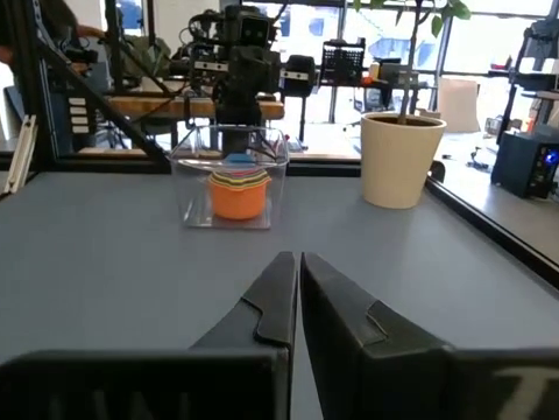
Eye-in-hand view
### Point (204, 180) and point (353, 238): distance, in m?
0.23 m

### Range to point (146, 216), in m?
0.59 m

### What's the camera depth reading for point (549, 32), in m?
4.77 m

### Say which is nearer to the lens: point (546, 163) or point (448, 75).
point (546, 163)

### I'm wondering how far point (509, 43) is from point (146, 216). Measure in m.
6.09 m

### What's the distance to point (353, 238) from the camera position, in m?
0.54 m

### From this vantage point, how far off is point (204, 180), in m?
0.52 m

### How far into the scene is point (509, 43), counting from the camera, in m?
5.17 m

